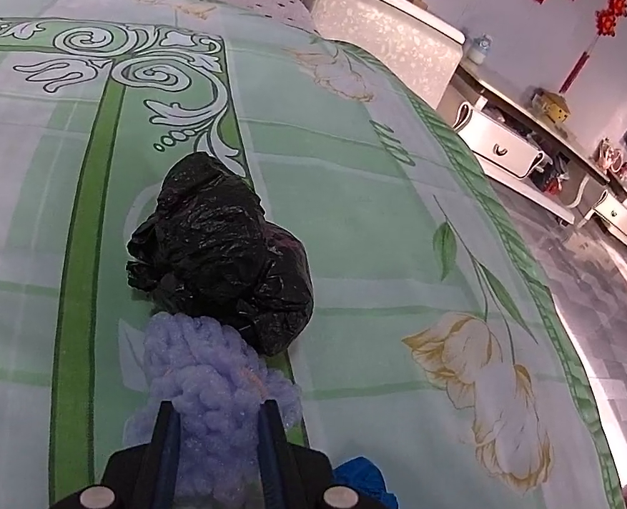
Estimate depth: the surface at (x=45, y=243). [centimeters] ~17.4 centimeters
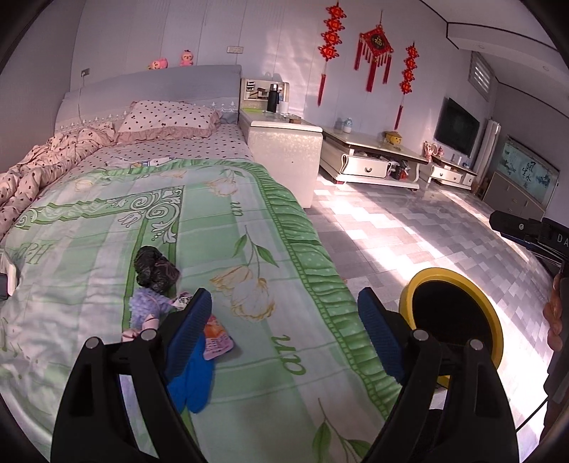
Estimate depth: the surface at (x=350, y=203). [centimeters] ~180.9 centimeters
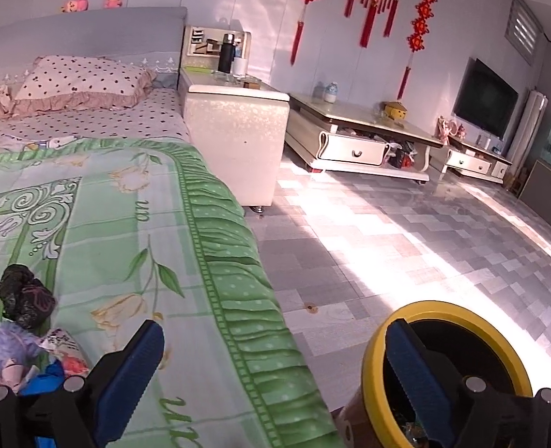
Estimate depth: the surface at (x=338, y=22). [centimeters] ~210.4 centimeters
